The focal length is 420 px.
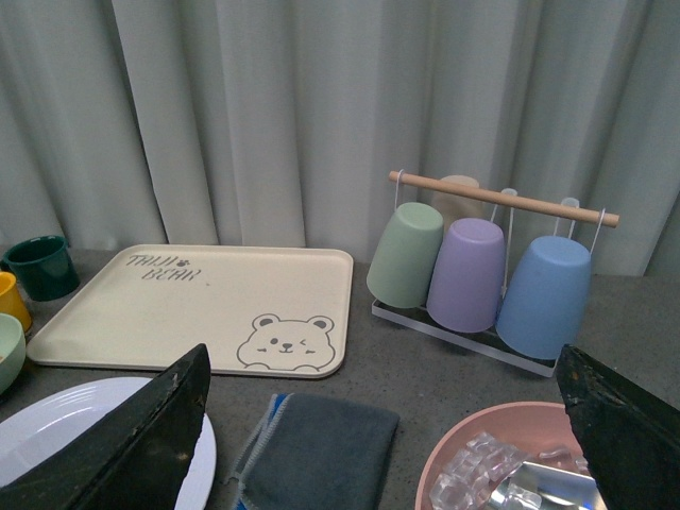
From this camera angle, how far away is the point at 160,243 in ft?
2.324

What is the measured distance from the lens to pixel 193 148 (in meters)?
0.614

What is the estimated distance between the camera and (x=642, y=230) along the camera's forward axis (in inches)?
24.19

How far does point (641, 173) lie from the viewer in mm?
585

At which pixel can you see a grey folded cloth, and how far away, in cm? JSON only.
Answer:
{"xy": [329, 446], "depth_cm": 37.2}

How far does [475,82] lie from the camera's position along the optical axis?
54.3cm

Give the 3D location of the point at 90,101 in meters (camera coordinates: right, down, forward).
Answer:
(-0.343, -0.218, 0.576)

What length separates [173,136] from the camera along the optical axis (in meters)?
0.588

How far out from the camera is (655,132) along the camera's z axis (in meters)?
0.554

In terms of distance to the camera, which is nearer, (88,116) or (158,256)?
(88,116)

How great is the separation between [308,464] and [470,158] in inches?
17.60

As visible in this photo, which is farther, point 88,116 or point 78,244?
point 78,244

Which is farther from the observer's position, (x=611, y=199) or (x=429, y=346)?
(x=611, y=199)

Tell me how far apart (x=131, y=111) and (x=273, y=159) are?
0.214 meters

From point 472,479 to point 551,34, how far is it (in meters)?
0.533

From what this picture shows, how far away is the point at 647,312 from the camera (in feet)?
1.864

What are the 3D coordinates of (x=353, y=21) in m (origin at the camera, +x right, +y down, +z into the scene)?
(0.016, -0.289, 0.509)

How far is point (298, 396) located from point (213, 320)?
0.195 m
